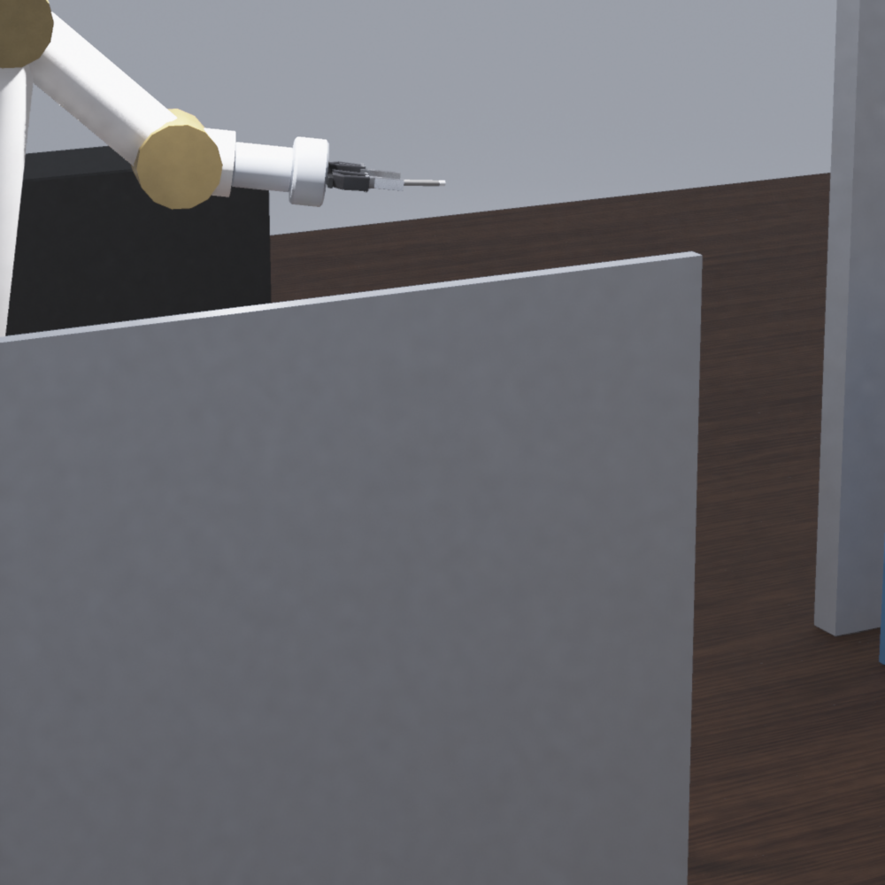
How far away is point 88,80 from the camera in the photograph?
3.422 m

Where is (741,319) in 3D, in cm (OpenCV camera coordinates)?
(76.4, -31.3, 740.7)

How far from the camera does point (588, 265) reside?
2.950 meters

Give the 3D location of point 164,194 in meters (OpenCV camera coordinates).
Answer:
(-0.334, -0.298, 3.477)

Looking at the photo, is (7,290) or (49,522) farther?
(7,290)

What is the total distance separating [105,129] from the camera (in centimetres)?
345.6

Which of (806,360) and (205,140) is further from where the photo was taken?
(806,360)

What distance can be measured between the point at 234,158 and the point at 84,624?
2.936 ft

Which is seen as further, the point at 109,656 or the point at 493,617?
the point at 493,617

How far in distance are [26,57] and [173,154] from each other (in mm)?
214

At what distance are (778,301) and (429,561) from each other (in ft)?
15.664

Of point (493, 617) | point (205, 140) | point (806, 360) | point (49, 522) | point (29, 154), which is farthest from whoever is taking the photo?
point (806, 360)

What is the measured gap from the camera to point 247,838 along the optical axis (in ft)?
9.565

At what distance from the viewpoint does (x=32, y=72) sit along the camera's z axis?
341.0 centimetres

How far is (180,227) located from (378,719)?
2.479m

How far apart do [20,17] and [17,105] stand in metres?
0.110

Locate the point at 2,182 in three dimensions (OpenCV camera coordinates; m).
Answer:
(-0.520, -0.307, 3.424)

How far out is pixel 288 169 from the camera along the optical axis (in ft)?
11.532

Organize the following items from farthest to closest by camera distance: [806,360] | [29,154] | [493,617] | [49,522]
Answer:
1. [806,360]
2. [29,154]
3. [493,617]
4. [49,522]

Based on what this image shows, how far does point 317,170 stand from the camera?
11.500 ft

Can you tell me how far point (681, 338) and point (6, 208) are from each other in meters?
0.894

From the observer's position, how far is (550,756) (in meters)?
3.067

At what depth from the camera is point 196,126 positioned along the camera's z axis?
11.423 ft
